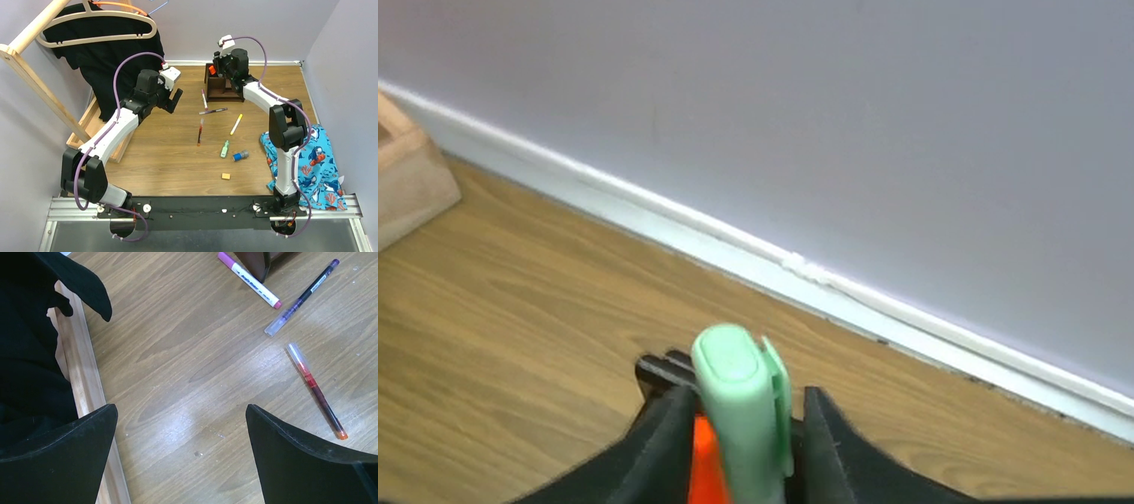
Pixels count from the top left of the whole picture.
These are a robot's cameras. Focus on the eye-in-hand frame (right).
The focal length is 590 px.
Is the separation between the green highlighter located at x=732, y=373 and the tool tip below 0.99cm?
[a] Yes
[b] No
b

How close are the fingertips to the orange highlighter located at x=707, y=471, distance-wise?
20mm

